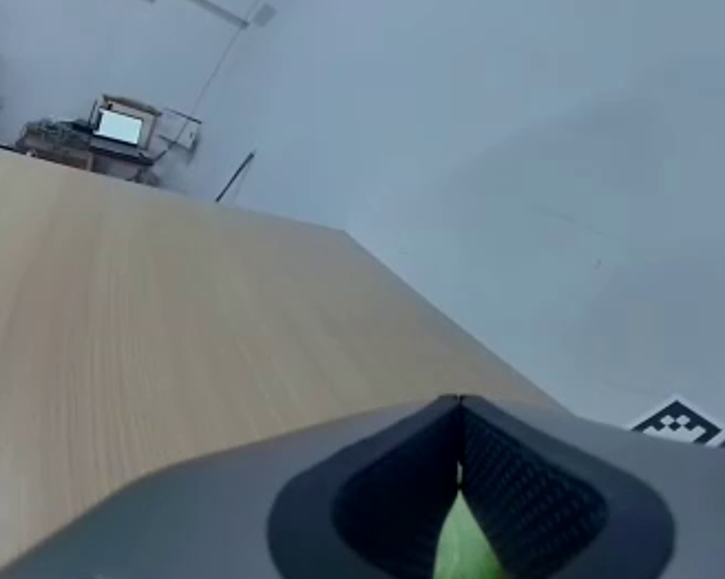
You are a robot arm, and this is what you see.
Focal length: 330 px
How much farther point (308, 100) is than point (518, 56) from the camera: 69.6 cm.
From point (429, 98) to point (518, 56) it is 26.8 cm.
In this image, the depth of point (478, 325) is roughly 67.1 cm.
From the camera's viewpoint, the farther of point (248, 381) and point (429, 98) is point (429, 98).
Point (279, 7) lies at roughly 180.8 cm from the camera.
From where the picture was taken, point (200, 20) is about 186.4 cm away.
